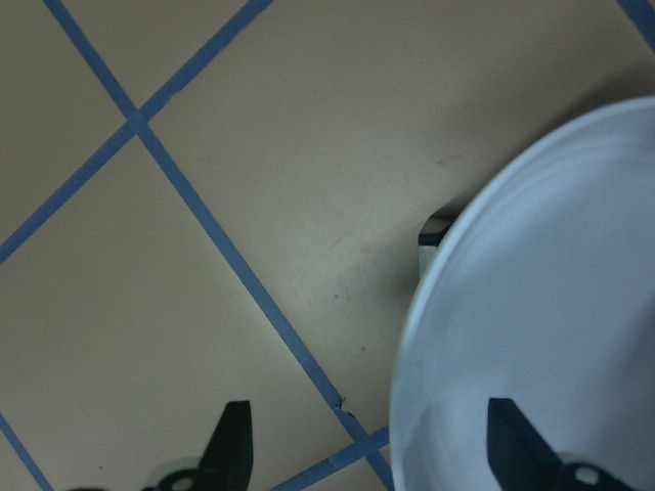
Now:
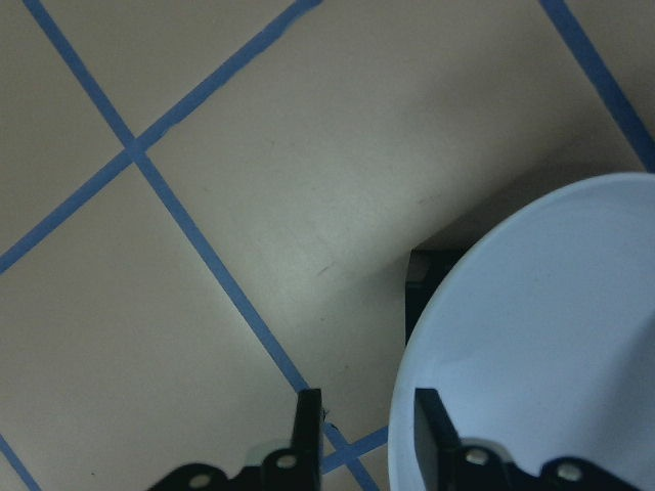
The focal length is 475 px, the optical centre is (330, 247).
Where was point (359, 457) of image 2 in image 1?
[380, 450]
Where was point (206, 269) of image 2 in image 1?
[212, 246]
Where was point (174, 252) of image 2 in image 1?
[179, 228]
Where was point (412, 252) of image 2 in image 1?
[430, 217]
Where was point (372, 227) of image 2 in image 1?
[386, 193]
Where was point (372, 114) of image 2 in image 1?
[383, 68]
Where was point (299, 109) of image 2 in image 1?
[305, 68]
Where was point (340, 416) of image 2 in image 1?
[357, 404]
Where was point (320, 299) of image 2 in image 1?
[333, 274]
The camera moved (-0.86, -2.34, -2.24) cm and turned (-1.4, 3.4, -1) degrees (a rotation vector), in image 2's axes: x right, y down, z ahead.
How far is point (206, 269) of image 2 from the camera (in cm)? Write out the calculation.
Same point in image 1: (212, 246)
Lens distortion: small
With the camera's turn undone = (212, 246) rotated by (1.4, -3.4, 1) degrees = (182, 232)
Disparity in y = 232 - 269 = -37 px
Pixels from centre = 232 - 247 = -15 px
Depth = (focal length * move down - pixels from centre * move ahead) / disparity = (475 * (-2.34) - (-15) * (-2.24)) / (-37) = (-1111.5 - 33.6) / (-37) = -1145.1 / (-37) = 30.9 cm
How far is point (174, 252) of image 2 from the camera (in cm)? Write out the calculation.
Same point in image 1: (179, 228)
Lens distortion: small
With the camera's turn undone = (179, 228) rotated by (1.4, -3.4, 1) degrees = (148, 213)
Disparity in y = 213 - 252 = -39 px
Pixels from centre = 213 - 247 = -34 px
Depth = (focal length * move down - pixels from centre * move ahead) / disparity = (475 * (-2.34) - (-34) * (-2.24)) / (-39) = (-1111.5 - 76.16) / (-39) = -1187.66 / (-39) = 30.5 cm
